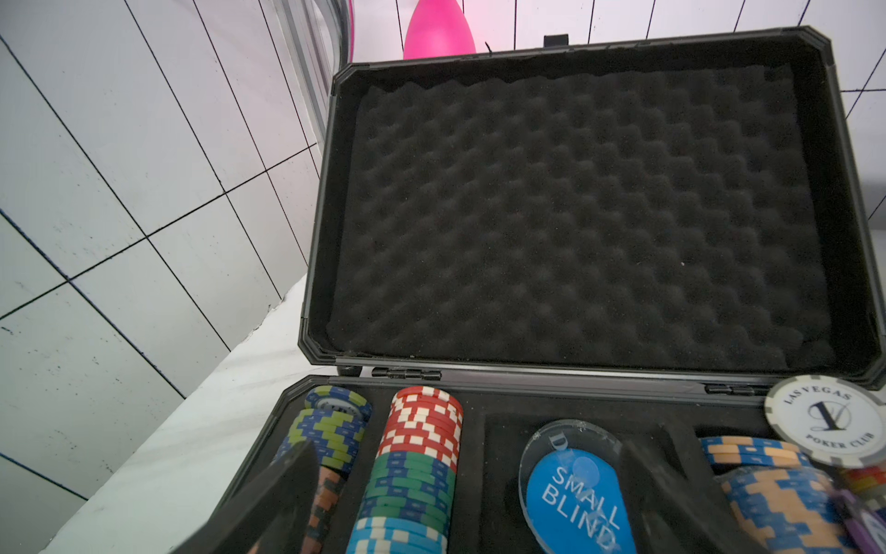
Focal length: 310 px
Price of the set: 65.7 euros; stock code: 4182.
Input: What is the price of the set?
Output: 65.7 euros
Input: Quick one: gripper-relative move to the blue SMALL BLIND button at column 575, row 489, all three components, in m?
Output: I'd say 0.053 m to the right, 0.052 m down and 0.020 m forward.
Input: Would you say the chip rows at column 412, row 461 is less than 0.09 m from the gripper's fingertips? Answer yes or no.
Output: yes
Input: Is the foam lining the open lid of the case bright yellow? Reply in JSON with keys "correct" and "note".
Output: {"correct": false, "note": "The foam in the lid is black or dark grey, not bright yellow."}
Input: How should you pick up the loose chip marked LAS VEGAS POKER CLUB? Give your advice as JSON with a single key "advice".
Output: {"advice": "Grip the chip gently by its rim and lift it slowly, without knocking the stacked chips beside it."}
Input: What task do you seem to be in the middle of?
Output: Packing or unpacking a poker chip case
